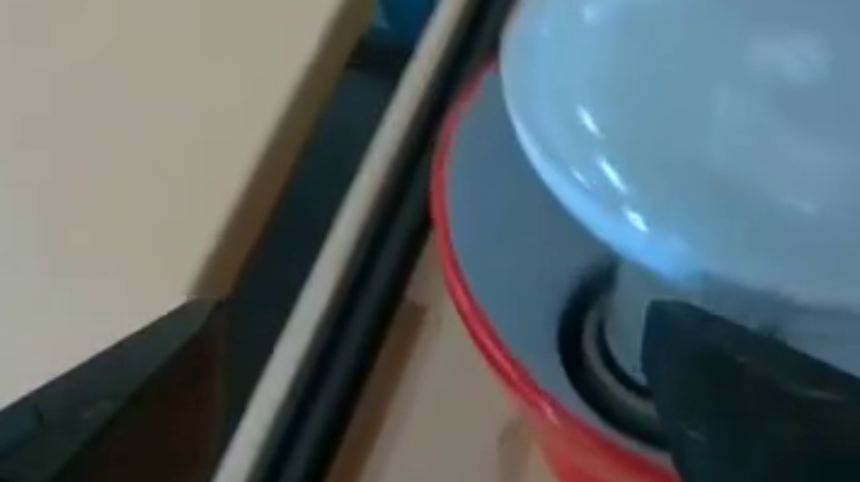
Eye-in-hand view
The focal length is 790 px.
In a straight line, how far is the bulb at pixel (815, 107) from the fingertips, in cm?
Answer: 6.3 cm.
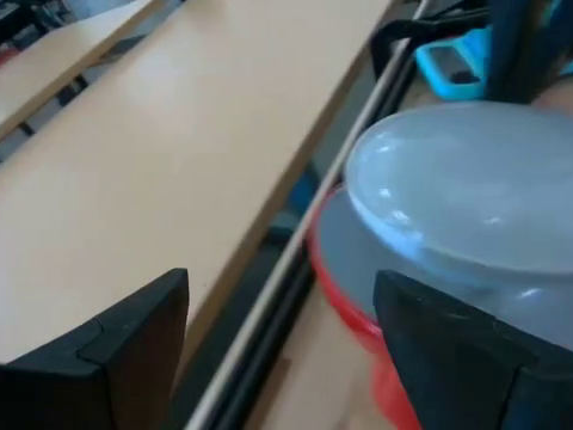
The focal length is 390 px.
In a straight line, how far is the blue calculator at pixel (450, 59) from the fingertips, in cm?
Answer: 40.7 cm.
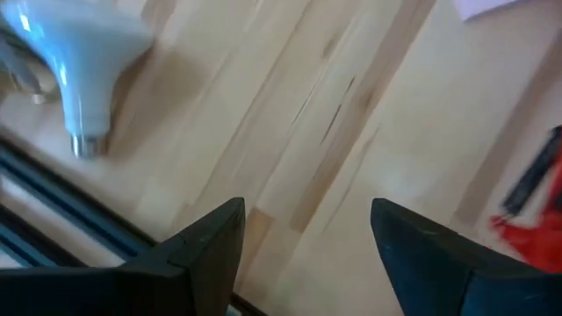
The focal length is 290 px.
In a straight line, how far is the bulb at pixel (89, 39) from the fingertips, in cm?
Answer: 21.1 cm.
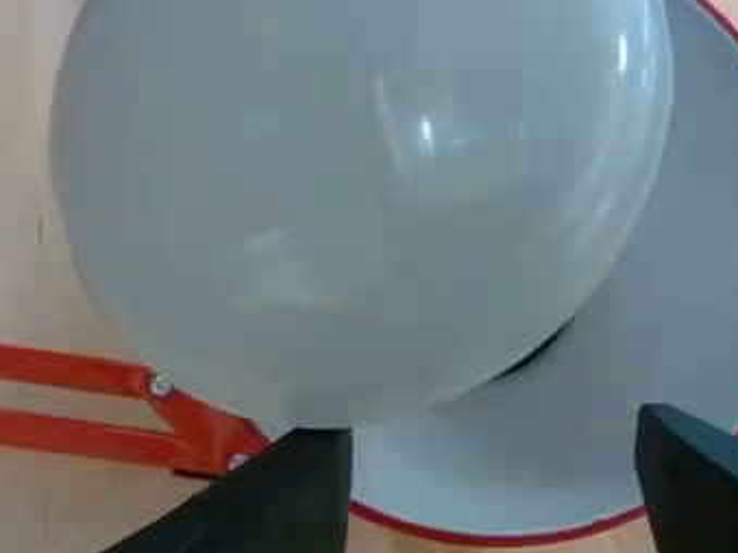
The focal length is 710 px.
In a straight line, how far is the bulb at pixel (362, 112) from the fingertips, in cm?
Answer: 5.4 cm.
